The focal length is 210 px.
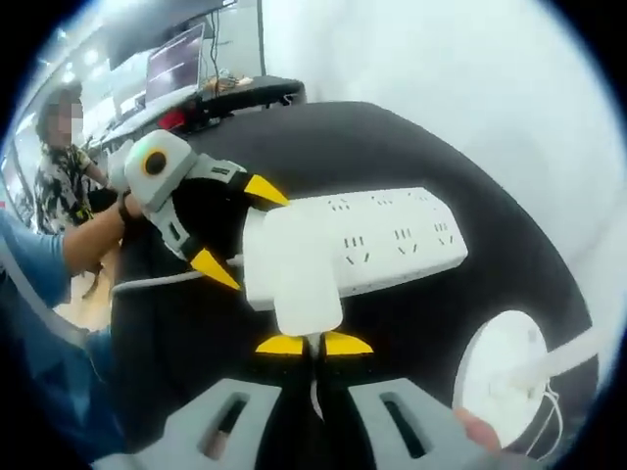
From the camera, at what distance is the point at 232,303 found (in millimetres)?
157

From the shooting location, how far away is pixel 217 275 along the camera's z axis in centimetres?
14.7

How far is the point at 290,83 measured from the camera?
102.5 cm

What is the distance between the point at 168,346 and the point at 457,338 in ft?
0.815

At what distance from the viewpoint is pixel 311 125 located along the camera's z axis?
41.0 cm

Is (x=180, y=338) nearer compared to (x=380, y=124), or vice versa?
(x=180, y=338)

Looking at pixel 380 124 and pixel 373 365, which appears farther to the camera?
pixel 380 124

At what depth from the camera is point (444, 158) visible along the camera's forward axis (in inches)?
13.46

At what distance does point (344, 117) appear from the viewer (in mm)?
458

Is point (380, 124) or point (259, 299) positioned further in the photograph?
point (380, 124)

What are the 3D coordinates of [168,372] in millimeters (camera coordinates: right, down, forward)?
(-122, 112, 110)

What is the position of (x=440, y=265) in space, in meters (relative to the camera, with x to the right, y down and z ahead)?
(0.110, 0.026, 0.158)

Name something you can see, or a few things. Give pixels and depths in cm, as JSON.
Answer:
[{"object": "boxy white lamp plug", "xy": [299, 285], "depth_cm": 10.0}, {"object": "white rectangular plastic power strip", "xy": [382, 244], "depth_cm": 16.1}]

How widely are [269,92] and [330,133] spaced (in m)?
0.982

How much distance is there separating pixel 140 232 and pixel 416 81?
2.288 feet

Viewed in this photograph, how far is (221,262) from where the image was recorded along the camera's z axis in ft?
0.519

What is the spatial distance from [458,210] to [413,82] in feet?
1.446

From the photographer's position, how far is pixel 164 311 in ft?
0.475
